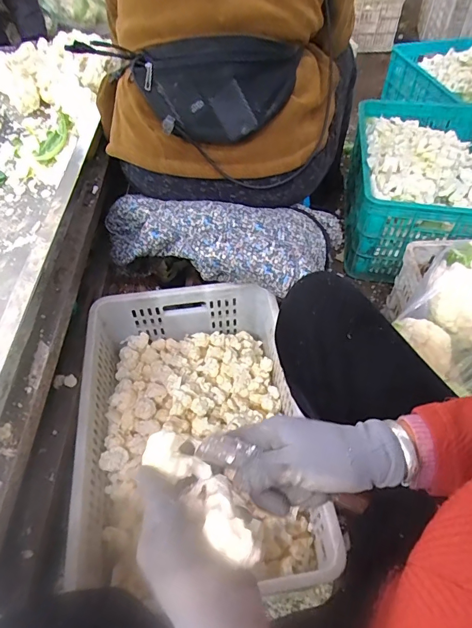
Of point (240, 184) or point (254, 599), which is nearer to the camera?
point (254, 599)

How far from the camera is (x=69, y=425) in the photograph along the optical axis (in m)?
0.670

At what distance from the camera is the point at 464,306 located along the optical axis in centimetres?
67.5

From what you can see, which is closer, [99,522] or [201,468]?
[201,468]

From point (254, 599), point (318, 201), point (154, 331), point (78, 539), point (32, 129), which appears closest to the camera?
point (254, 599)

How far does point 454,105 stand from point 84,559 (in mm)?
1516

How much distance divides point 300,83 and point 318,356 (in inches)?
19.76

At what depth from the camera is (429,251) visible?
0.871 meters

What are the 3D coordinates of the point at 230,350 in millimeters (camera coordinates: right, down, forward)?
(-11, 76, 837)

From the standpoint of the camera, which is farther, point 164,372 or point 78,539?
point 164,372

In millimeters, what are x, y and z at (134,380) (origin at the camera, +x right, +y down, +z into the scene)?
(-202, 132, 806)

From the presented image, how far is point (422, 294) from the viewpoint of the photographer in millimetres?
694

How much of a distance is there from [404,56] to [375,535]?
1.863 metres

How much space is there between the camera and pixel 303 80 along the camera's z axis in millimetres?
702

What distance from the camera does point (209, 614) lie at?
25.8 cm

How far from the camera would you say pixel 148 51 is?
0.645 metres

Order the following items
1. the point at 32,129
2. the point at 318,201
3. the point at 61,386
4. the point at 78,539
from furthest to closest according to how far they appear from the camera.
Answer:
the point at 318,201
the point at 32,129
the point at 61,386
the point at 78,539

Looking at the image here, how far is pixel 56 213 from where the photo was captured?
25.45 inches

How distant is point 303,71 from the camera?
70.5cm

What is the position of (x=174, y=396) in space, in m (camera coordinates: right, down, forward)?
(-0.112, 0.150, 0.737)

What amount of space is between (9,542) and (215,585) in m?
0.406

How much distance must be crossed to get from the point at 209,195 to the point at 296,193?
0.544 feet

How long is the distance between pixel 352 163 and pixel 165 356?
102.4 cm
